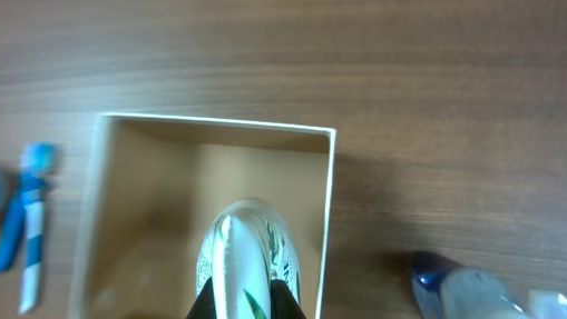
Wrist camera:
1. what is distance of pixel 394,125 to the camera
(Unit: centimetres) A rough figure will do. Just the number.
36
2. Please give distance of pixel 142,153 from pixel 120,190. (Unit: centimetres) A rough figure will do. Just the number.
5
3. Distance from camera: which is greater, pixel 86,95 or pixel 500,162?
pixel 86,95
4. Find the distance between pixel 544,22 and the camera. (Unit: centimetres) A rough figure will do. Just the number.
36
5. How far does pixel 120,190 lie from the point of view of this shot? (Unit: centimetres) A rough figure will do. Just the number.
32
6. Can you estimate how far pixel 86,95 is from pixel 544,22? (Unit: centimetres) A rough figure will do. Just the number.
48
